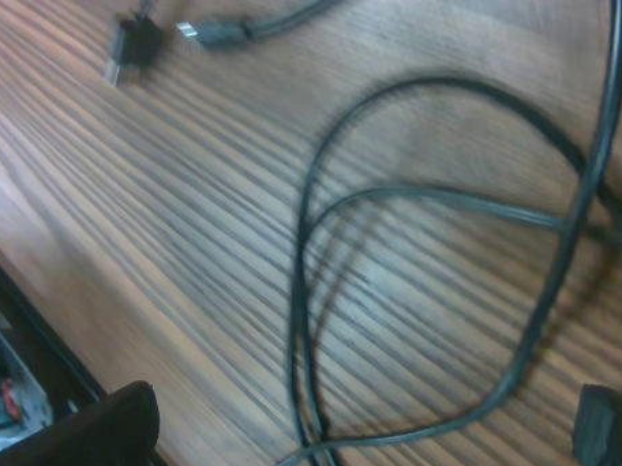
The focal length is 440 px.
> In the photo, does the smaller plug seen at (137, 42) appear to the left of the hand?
yes
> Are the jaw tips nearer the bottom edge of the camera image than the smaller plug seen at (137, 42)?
yes
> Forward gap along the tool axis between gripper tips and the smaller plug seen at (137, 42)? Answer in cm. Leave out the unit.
11.0
